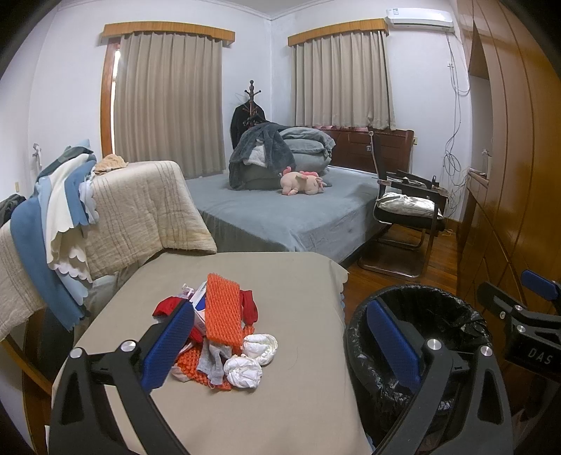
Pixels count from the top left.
The range from the camera to the spot at pixel <320, 154> is 1.5 metres.
The segment joining the spot at pixel <406, 126> and the spot at pixel <320, 154> has a length of 1.4 metres.
The image puts the spot at pixel <406, 126> at a depth of 1.9 metres.
From the viewpoint of this photo, the spot at pixel <238, 126> is 2.7 metres away.
From the lens, the spot at pixel <244, 197> is about 1.4 metres away.
Comparing the spot at pixel <420, 217> and the spot at pixel <352, 242>, the smaller distance from the camera belongs to the spot at pixel <420, 217>.
